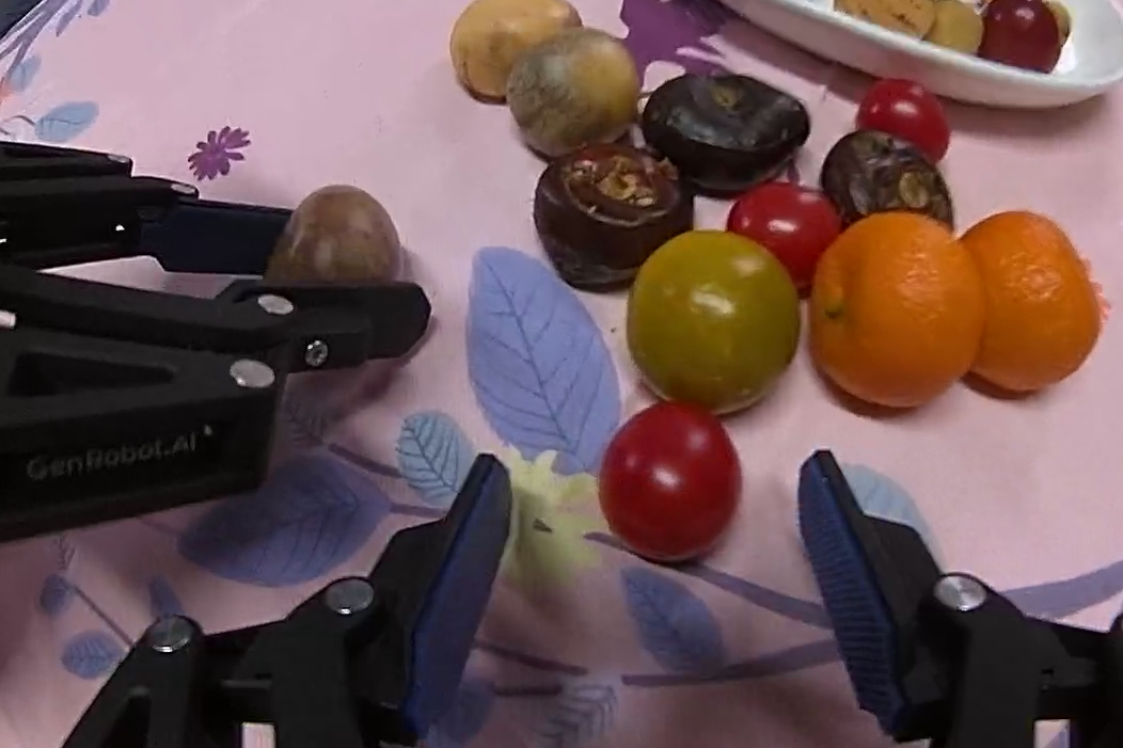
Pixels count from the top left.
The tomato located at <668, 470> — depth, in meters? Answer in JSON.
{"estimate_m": 0.120}
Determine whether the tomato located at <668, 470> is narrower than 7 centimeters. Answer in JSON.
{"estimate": true}
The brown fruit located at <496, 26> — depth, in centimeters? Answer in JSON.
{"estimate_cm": 19.6}
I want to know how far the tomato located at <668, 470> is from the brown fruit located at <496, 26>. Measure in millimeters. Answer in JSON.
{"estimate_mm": 153}
